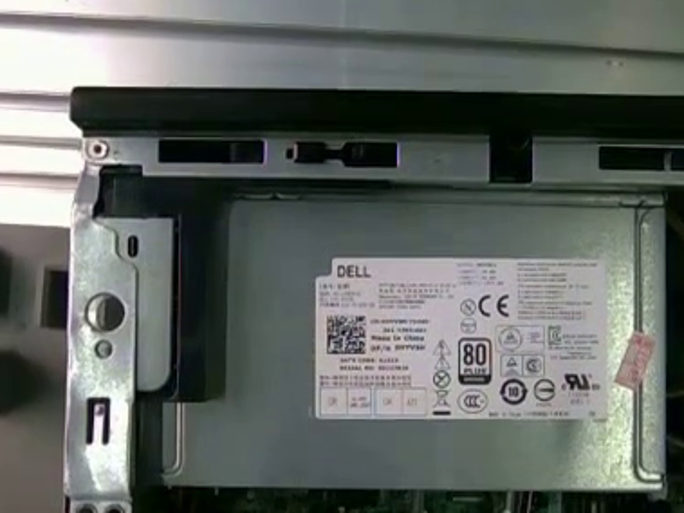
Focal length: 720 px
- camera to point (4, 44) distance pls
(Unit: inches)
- 14 in
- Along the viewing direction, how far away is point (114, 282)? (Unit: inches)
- 7 in
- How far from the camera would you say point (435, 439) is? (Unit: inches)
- 7 in
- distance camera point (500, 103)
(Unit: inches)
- 7 in
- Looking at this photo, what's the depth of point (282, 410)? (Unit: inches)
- 7 in
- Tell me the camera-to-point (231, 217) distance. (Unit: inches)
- 8 in
